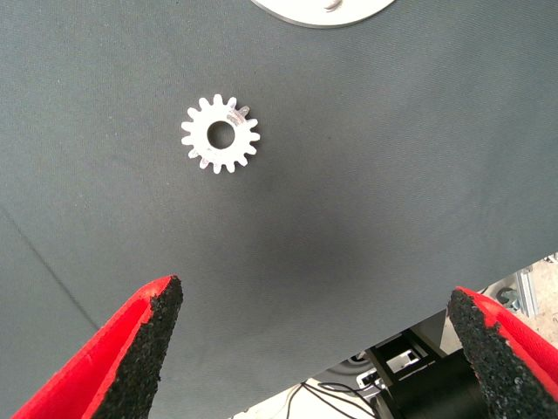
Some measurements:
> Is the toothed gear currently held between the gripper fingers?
No, it is not.
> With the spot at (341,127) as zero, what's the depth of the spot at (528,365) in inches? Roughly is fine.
approximately -6 inches
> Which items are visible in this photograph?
A toothed gear, part of a pale round object, gripper fingers, cables and black equipment.
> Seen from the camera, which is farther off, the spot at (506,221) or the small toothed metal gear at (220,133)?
the spot at (506,221)
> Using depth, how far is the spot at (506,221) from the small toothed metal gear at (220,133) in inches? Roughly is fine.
approximately 8 inches
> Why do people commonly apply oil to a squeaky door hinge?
Oil reduces the friction between the moving parts, which quiets the squeak.
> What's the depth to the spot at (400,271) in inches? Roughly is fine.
approximately 10 inches
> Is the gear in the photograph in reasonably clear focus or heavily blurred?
Reasonably clear focus.
